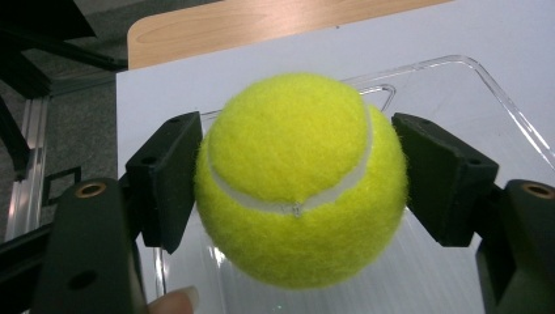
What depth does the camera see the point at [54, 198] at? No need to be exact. 87 cm
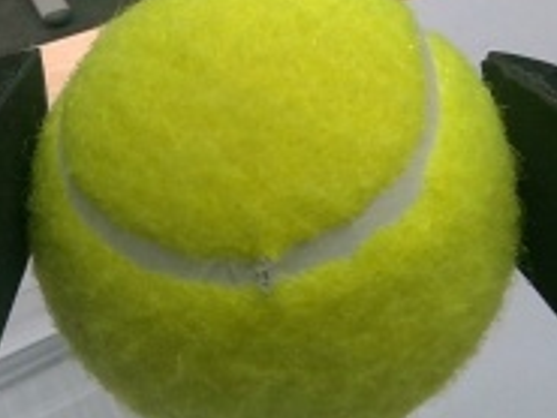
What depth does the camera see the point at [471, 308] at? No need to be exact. 9 cm
